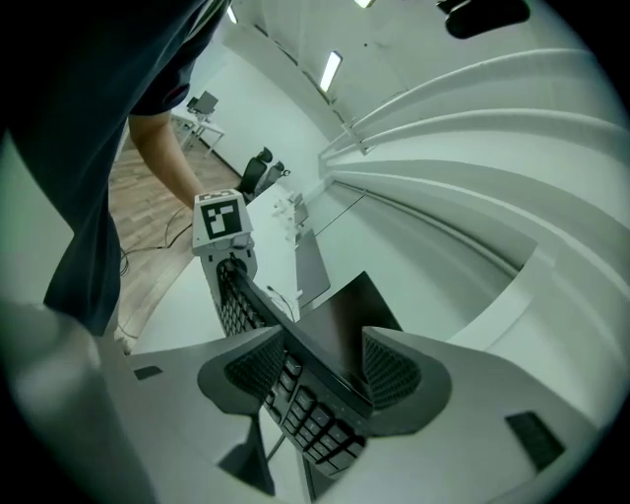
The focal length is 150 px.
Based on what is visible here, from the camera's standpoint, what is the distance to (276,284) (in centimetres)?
92.1

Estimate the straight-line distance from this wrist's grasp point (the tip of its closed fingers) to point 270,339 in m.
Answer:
0.032

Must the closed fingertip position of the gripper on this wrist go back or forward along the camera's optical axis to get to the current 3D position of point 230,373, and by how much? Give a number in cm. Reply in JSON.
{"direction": "back", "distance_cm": 5.8}

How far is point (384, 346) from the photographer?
0.065 metres

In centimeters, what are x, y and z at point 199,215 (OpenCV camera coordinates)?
(-15.5, -5.7, 16.8)

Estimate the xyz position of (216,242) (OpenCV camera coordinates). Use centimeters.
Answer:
(-15.7, -2.3, 21.2)

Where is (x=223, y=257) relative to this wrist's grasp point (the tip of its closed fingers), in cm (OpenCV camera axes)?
(-14.8, -5.2, 12.6)

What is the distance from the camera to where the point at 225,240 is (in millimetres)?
217

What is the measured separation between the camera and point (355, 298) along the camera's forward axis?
437 millimetres

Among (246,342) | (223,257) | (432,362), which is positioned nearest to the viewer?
(432,362)

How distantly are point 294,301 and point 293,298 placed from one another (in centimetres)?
2.3

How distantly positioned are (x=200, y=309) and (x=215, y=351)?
0.514 m

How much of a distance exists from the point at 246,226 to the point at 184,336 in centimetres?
40.1

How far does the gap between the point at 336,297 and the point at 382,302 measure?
0.168 m

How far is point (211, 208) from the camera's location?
0.174 metres

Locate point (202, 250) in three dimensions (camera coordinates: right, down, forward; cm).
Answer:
(-17.9, -1.0, 20.5)

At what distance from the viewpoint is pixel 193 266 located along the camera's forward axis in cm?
49.5

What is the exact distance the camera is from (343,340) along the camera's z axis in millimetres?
378

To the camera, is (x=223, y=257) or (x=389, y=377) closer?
(x=389, y=377)

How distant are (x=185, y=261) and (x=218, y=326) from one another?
1707 millimetres

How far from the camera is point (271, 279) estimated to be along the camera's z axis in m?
0.921

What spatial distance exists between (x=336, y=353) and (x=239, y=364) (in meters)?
0.391

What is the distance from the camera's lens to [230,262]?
239 mm

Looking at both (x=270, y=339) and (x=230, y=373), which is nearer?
(x=230, y=373)

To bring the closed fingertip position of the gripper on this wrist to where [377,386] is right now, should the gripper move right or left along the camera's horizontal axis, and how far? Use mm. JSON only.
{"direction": "right", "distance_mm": 43}

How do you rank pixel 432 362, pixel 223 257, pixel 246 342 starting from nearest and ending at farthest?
pixel 432 362 < pixel 246 342 < pixel 223 257
